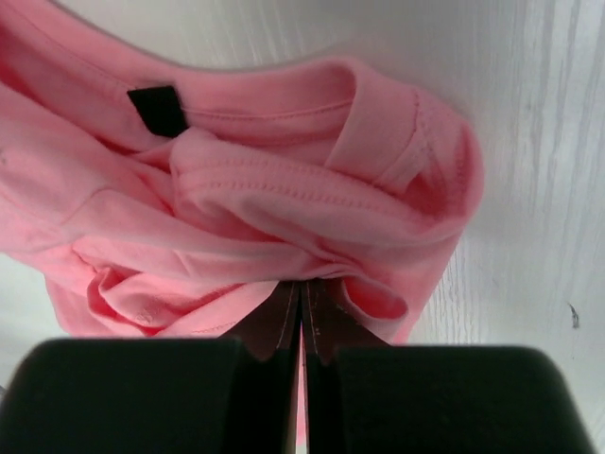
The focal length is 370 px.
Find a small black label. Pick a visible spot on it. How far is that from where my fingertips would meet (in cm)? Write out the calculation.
Where the fingertips would meet: at (300, 275), depth: about 14.9 cm
Small black label: at (158, 109), depth: about 12.1 cm
Forward = object depth - fingertip depth = 12.1 - 14.9 = -2.8 cm
Right of the fingertips: about -4.6 cm
Down from the fingertips: about -5.8 cm
Straight-line distance = sqrt(forward^2 + right^2 + down^2) = sqrt((-2.8)^2 + (-4.6)^2 + (-5.8)^2) = 7.9 cm
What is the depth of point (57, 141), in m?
0.124
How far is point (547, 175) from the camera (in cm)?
9.7
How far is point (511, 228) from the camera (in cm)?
11.1
